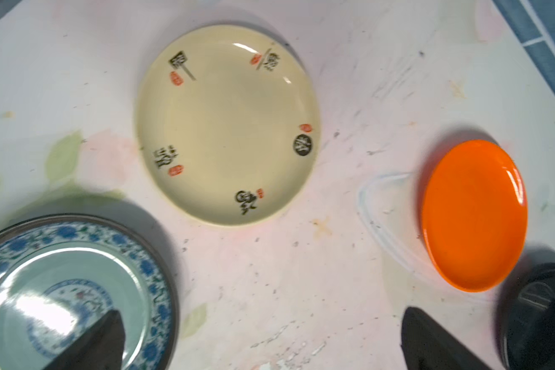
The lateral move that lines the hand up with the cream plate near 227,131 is 1.2 inches to the left.
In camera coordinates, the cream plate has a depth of 9.7 inches.
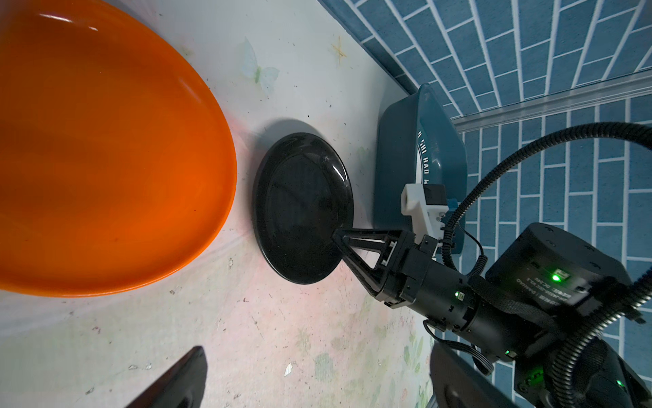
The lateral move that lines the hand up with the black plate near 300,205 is 0.8 inches to the left.
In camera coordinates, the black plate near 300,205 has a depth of 9.9 inches.
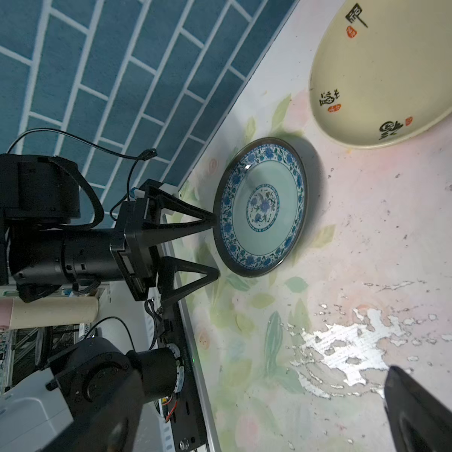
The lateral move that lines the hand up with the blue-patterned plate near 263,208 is 0.3 inches to the right.
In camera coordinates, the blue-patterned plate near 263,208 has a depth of 11.8 inches.
